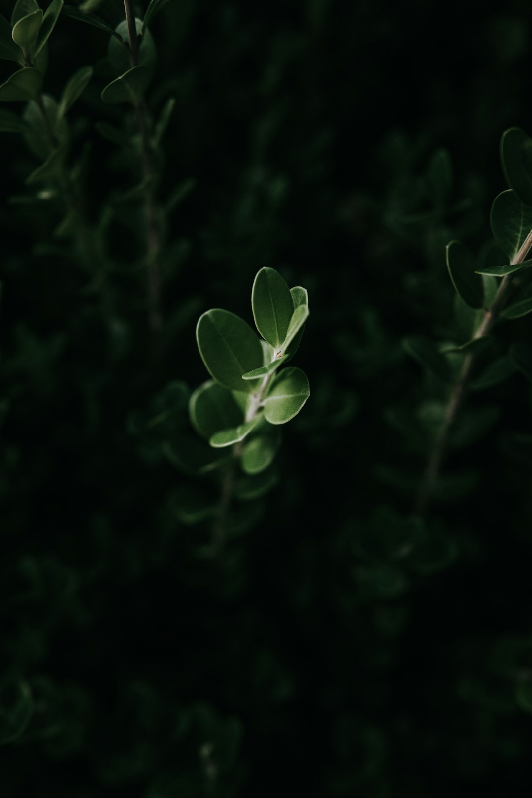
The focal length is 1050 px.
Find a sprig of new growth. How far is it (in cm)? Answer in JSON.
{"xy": [243, 405], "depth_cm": 24.7}
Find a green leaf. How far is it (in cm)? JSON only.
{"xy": [228, 348], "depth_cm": 22.7}
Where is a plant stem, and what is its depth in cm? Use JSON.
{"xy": [232, 473], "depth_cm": 26.9}
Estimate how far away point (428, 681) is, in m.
0.35
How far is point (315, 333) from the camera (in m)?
0.35
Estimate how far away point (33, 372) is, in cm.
30.9
